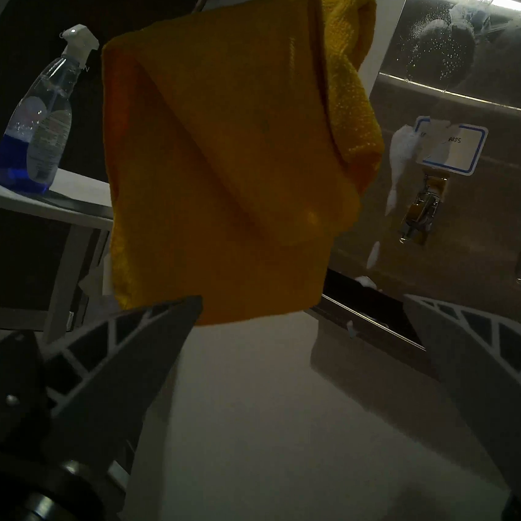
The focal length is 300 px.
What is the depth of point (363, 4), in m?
0.18
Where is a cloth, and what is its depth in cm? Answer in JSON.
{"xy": [245, 138], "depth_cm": 16.9}
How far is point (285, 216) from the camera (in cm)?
17.7
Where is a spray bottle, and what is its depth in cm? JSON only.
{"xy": [32, 144], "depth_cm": 36.9}
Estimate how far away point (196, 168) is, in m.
0.18
